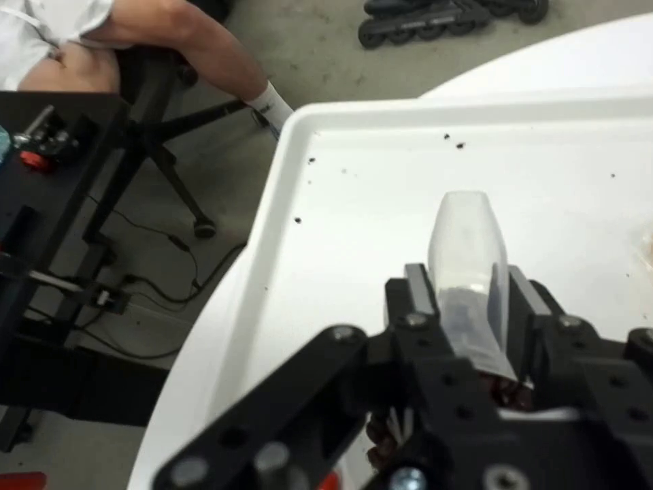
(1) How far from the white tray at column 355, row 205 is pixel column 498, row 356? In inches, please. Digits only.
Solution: 13.2
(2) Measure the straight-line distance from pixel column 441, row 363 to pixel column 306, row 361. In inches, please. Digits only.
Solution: 1.2
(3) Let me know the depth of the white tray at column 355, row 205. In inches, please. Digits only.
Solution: 18.4
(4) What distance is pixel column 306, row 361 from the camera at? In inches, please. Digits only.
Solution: 4.4
